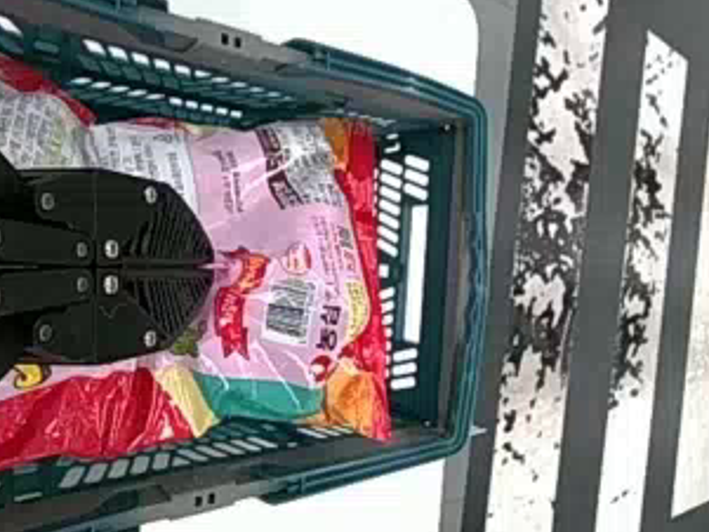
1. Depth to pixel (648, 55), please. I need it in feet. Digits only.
7.1
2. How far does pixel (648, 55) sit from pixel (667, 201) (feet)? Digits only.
2.2
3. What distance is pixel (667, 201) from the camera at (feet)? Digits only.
7.6
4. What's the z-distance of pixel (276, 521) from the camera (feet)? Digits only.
1.3
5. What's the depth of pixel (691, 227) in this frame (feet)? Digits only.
8.2
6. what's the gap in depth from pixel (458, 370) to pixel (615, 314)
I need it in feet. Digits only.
6.0
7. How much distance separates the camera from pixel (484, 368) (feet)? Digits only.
5.4
